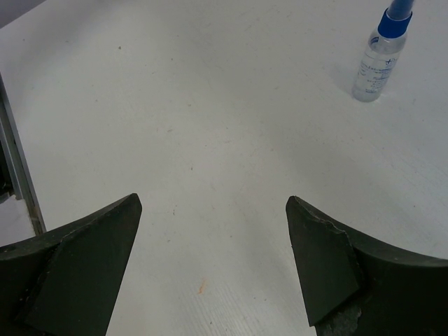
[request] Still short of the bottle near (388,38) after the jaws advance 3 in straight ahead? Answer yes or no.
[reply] yes
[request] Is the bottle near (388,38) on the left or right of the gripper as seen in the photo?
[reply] right
